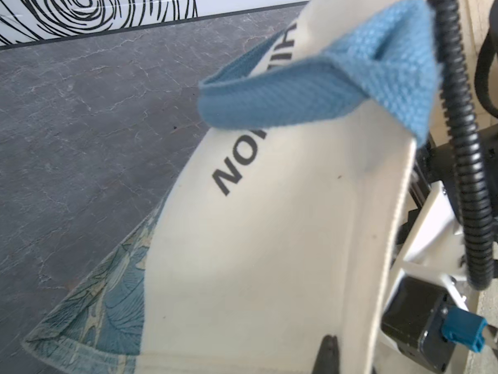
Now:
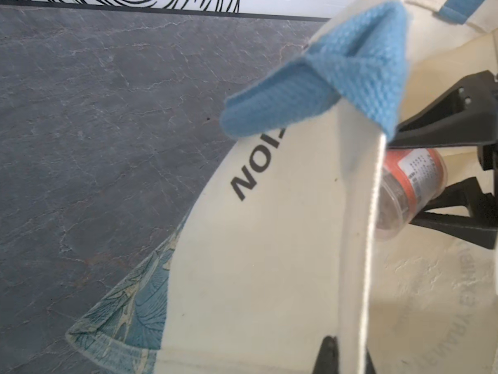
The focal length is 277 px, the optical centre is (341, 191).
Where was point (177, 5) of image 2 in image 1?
[134, 23]
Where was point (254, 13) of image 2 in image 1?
[213, 13]
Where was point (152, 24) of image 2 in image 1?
[108, 45]
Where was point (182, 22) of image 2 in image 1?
[138, 37]
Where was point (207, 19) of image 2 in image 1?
[164, 29]
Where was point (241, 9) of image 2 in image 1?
[200, 13]
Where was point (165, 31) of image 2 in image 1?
[122, 49]
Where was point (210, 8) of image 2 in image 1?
[168, 18]
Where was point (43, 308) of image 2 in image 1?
[29, 338]
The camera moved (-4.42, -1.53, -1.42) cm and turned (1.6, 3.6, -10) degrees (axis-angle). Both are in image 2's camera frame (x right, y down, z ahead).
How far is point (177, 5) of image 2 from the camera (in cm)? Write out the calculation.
Same point in image 1: (134, 23)
Lens distortion: small, but non-square pixels can throw off triangulation
Depth ≈ 41.7 cm
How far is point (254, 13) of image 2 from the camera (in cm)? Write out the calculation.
Same point in image 1: (213, 13)
Lens distortion: small, but non-square pixels can throw off triangulation
Depth ≈ 48.9 cm
